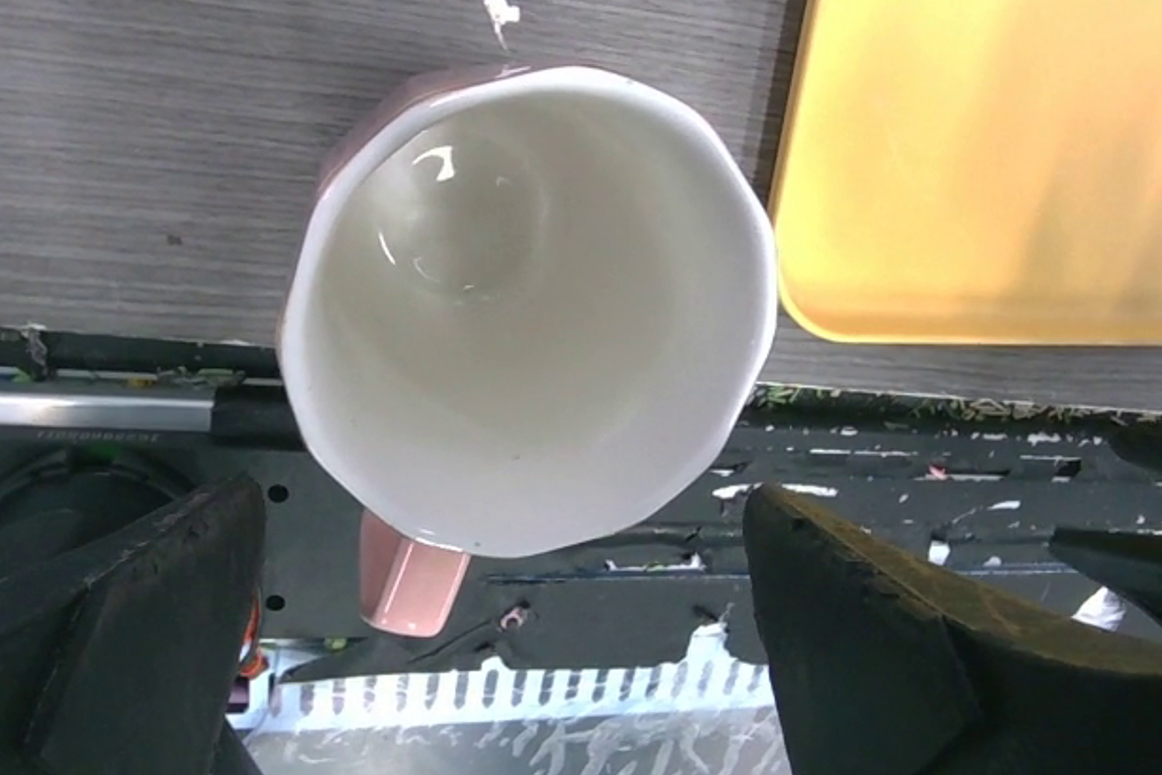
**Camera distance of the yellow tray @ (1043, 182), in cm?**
Maybe 26.6cm.

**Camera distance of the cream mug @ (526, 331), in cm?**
Maybe 22.3cm.

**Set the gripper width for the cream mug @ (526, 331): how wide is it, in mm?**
Just about 79mm.

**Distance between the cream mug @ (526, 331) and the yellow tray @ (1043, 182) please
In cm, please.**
That's roughly 18.4cm.

